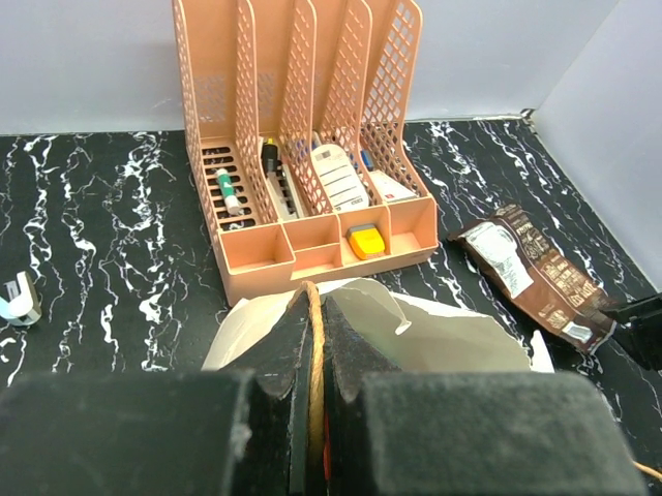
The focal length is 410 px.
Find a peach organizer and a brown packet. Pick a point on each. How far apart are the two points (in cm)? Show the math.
Peach organizer: pixel (279, 69), depth ≈ 62.8 cm
Brown packet: pixel (513, 253), depth ≈ 65.5 cm
Offset across the image ≈ 47.3 cm
Depth offset = 65.5 - 62.8 = 2.7 cm
Straight-line distance = √(offset across the image² + depth offset²) = √(47.3² + 2.7²) = 47.4 cm
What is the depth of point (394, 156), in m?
0.675
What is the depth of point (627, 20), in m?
0.772
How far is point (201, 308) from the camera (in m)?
0.539
